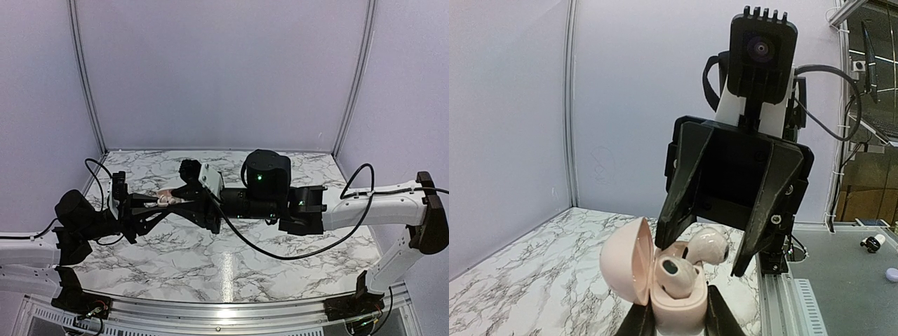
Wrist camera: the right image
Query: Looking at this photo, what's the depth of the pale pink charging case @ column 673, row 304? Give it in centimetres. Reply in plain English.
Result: In camera coordinates, the pale pink charging case @ column 673, row 304 has a depth of 7.0 cm.
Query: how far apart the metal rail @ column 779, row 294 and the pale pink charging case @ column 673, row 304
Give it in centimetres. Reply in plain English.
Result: The estimated distance from the pale pink charging case @ column 673, row 304 to the metal rail @ column 779, row 294 is 47.5 cm.
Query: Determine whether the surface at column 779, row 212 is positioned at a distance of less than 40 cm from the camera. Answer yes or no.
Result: yes
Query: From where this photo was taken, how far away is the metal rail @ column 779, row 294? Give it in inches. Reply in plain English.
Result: The depth of the metal rail @ column 779, row 294 is 16.9 in.
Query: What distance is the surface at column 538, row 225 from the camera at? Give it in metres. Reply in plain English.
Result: The camera sees the surface at column 538, row 225 at a depth of 0.751 m.
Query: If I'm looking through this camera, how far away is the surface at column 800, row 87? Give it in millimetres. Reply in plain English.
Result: The surface at column 800, row 87 lies at roughly 441 mm from the camera.
